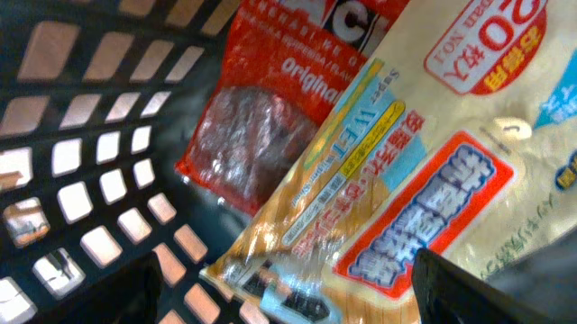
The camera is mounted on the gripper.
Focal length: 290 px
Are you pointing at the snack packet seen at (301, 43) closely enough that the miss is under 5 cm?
No

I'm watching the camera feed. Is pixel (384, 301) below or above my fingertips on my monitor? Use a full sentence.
Pixel (384, 301) appears below the fingertips in the picture.

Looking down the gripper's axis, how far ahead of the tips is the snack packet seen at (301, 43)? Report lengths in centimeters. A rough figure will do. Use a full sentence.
For the fingertips to be even with the snack packet seen at (301, 43), the arm must advance 6 cm.

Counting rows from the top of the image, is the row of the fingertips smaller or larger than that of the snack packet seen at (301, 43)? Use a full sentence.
The row number is larger for the fingertips.

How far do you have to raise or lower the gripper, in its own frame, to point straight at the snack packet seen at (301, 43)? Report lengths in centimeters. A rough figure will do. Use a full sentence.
The TCP, moving up or down in the gripper's own frame to center on the snack packet seen at (301, 43), needs to go 6 cm up.

